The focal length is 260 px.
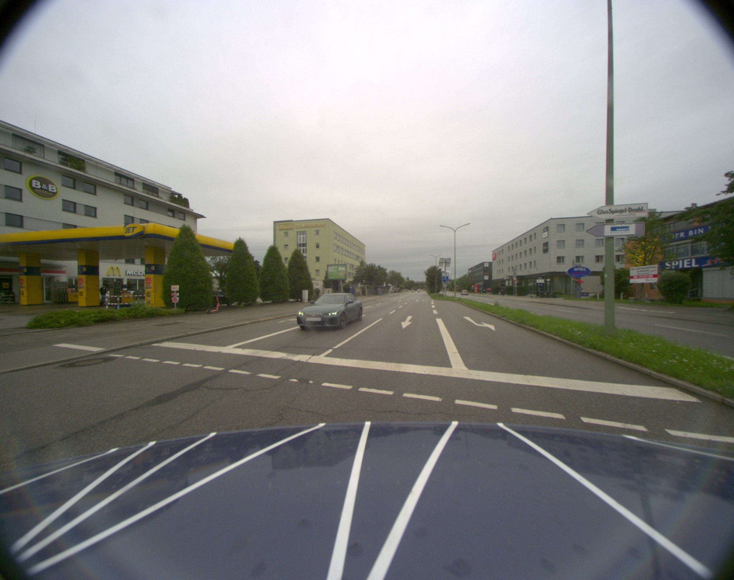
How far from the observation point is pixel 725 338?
358 inches

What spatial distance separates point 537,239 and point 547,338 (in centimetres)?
6036

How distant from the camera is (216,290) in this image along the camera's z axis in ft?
56.5

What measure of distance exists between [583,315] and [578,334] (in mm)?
12082

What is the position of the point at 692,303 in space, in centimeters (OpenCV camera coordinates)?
(2742, 86, 2183)

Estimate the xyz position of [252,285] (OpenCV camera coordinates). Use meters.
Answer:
(-9.31, -0.56, 20.63)

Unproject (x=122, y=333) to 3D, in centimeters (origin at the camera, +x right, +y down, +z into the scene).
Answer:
(-938, 154, 982)

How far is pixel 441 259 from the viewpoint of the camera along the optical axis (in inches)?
1581

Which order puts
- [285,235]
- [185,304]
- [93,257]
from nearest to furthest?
[185,304] → [93,257] → [285,235]

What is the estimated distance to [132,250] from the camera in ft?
68.6

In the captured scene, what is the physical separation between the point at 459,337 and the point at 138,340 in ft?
35.7

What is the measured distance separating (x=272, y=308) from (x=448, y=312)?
13654 millimetres

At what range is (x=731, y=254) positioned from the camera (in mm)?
15714

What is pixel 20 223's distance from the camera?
26.5 meters

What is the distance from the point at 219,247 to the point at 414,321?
17.2m

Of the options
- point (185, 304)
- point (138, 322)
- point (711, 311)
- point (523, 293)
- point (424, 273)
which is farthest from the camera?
point (424, 273)

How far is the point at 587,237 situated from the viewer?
654cm

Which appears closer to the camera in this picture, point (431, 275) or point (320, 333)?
point (320, 333)

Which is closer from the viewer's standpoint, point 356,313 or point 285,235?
point 356,313

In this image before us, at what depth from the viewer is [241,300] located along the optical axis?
20114 mm

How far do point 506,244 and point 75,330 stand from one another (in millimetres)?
89173

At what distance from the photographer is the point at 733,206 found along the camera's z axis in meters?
13.1

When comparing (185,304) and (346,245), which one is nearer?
(185,304)
